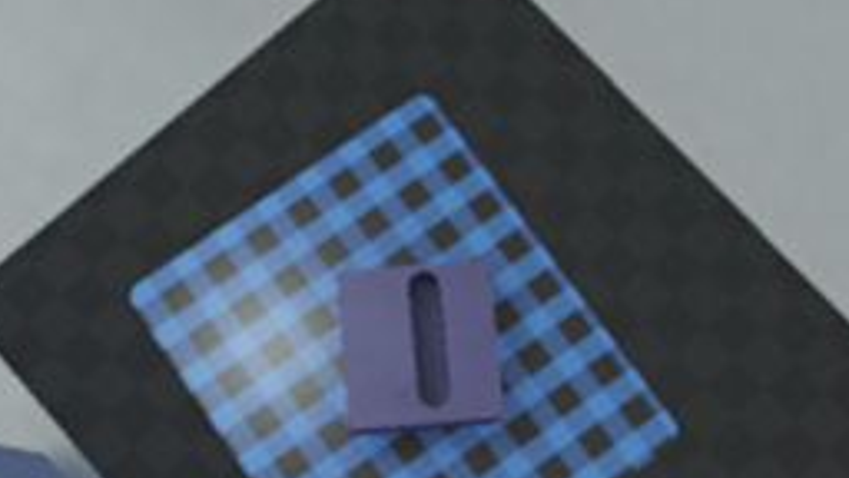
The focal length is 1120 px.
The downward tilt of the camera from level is 76°.
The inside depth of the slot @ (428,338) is 47 mm.
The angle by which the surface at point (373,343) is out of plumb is 90°.
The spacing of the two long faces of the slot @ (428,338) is 32 mm.
